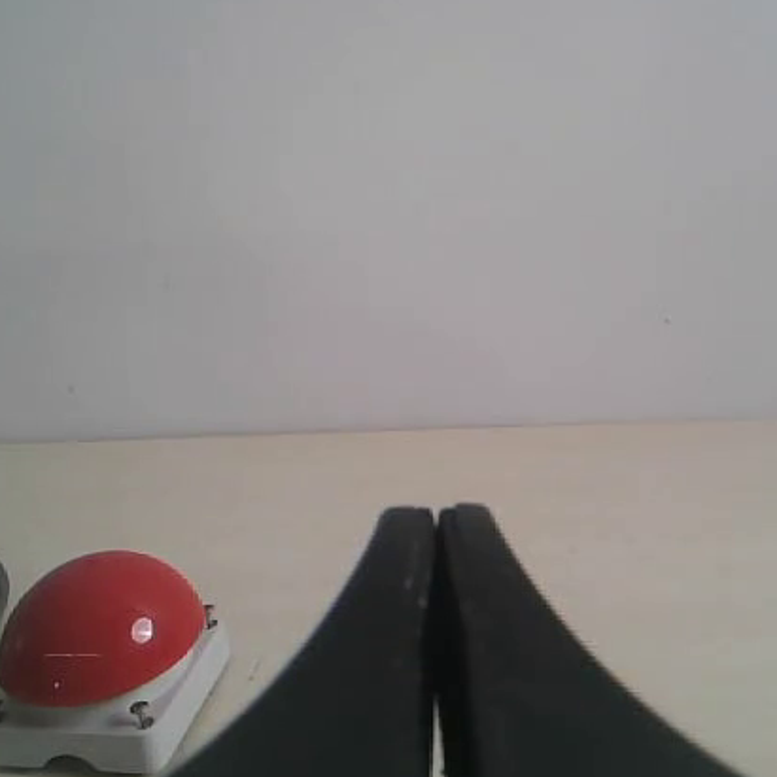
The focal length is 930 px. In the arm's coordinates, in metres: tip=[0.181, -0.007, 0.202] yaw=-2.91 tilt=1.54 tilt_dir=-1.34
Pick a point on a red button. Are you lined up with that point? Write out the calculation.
Red button: at (112, 617)
Spot straight below the gripper: below the image
Error right in the image ~ -0.147 m
Error up in the image ~ 0.228 m
Image right, in the arm's axes = (cos(yaw), sin(yaw)) = (cos(-2.91), sin(-2.91)) = (-0.973, -0.230)
Image up, in the arm's axes = (-sin(yaw), cos(yaw)) = (0.230, -0.973)
Move = error right * image right + error up * image up = -0.147 * (-0.973, -0.230) + 0.228 * (0.230, -0.973) = (0.195, -0.188) m
New position = tip + move = (0.181, -0.007) + (0.195, -0.188) = (0.376, -0.195) m
Length of the move = sqrt(0.195**2 + (-0.188)**2) = 0.271 m
Lined up (within 0.02 m)? 0.271 >= 0.02, so no
